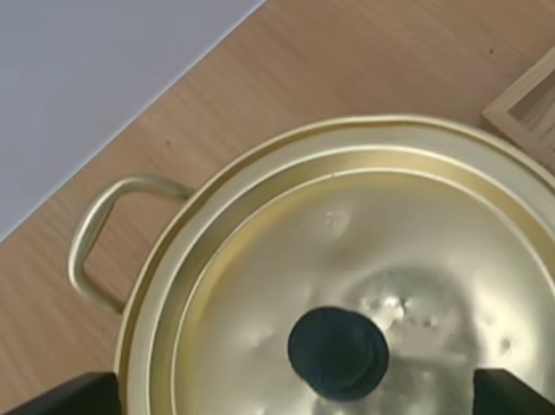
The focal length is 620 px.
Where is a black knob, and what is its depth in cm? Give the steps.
Pixel: (339, 352)
Endpoints: (308, 382), (370, 320)
Apparent size = √((370 − 308)² + (382 − 320)²) = 88 px
Actual size ≈ 2.5 cm
Depth = focal length × actual size / apparent size = 620 × 2.5 / 88 = 17.6 cm
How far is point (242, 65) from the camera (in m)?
0.337
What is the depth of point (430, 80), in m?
0.307
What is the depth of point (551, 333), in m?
0.189
